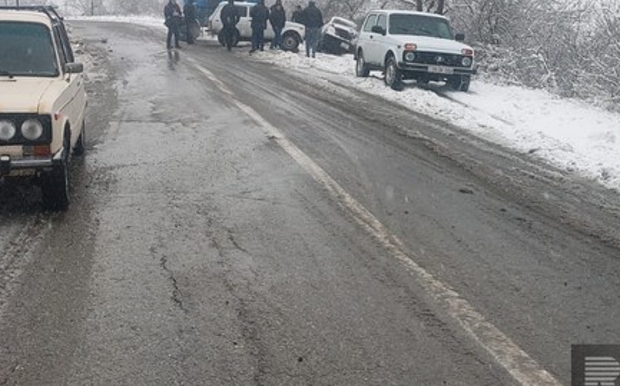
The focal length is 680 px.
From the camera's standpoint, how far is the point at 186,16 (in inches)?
1110

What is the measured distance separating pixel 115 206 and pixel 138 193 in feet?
1.46

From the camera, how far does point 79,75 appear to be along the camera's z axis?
740 cm

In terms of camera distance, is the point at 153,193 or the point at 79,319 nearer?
the point at 79,319

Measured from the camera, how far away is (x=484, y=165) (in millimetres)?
8267

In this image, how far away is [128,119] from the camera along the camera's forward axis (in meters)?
10.6

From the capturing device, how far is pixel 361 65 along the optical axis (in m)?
17.9

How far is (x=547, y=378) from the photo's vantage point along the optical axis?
11.1 ft

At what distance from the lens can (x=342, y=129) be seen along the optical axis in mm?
10191

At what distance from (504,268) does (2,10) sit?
572 cm

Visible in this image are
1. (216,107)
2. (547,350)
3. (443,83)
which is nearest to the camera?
(547,350)

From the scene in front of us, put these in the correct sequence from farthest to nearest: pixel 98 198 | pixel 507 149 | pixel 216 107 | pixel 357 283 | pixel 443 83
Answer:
pixel 443 83 → pixel 216 107 → pixel 507 149 → pixel 98 198 → pixel 357 283

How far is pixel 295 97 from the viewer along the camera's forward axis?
13.5 meters

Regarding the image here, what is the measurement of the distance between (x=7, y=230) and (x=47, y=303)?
1583 millimetres

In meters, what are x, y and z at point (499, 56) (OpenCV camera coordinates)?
(5.85, -4.25, 21.02)

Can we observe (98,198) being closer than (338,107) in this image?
Yes

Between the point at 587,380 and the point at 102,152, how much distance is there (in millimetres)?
6417

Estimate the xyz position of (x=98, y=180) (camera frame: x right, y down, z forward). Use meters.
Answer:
(-2.18, -0.13, 6.98)

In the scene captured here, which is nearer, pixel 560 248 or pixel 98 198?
pixel 560 248

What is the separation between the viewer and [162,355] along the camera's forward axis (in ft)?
11.6

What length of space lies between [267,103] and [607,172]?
641 centimetres

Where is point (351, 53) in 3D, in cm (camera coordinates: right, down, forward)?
(162, -546, 2639)

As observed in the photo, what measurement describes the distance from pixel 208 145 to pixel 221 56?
14884 mm
